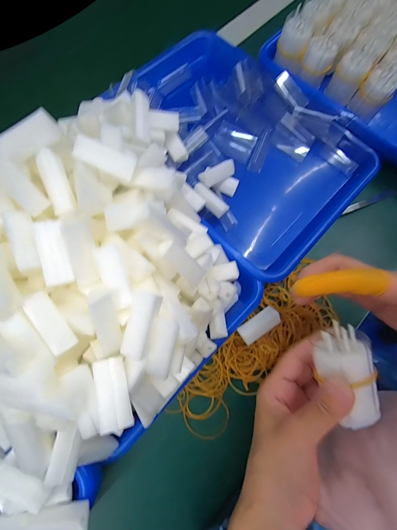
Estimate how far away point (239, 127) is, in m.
0.33
